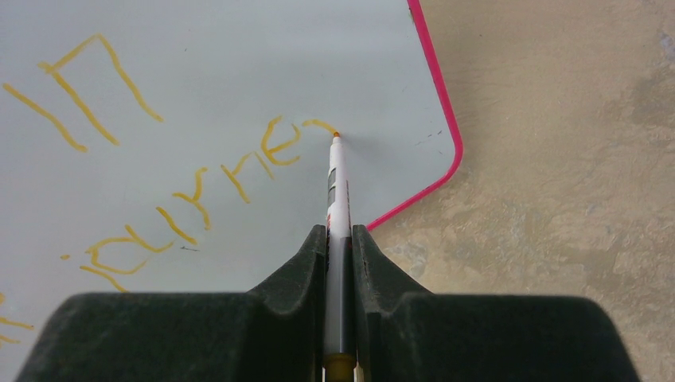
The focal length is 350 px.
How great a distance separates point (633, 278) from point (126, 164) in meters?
0.329

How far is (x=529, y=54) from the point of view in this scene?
11.04 inches

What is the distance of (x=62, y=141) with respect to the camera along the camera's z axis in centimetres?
16.3

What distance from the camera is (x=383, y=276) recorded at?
0.089m

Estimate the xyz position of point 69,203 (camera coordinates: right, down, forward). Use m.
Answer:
(-0.144, 0.003, 0.180)

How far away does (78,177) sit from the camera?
17.4 centimetres

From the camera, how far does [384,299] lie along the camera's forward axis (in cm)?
7.4

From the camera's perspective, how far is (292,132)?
19.5 cm

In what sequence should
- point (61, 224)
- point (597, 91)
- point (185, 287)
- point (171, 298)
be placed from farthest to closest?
point (597, 91) > point (185, 287) > point (61, 224) > point (171, 298)

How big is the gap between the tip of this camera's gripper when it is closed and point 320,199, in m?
0.079

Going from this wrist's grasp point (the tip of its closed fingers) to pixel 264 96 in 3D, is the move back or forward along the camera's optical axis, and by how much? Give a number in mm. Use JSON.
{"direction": "forward", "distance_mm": 30}

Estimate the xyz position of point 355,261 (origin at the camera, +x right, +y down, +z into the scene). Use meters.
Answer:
(0.004, 0.020, 0.106)

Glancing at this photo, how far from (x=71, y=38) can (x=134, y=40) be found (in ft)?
0.077

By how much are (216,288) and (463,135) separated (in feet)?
0.725

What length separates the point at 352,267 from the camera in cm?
11.8

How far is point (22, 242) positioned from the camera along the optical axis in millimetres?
183

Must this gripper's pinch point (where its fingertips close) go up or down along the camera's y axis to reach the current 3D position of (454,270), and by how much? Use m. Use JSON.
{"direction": "down", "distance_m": 0.040}

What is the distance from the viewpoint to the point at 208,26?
15.5cm

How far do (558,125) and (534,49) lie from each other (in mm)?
67

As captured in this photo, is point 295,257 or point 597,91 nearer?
point 295,257

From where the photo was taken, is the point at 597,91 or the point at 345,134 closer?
the point at 345,134

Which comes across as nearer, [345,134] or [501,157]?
[345,134]

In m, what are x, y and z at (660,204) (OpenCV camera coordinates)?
(0.226, 0.005, 0.244)

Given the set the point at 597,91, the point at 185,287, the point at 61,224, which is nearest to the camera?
the point at 61,224

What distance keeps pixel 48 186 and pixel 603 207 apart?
1.142ft

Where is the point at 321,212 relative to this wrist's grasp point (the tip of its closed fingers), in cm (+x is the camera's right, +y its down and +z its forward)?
(-1.3, -0.4, 8.3)

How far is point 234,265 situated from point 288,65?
0.448 feet
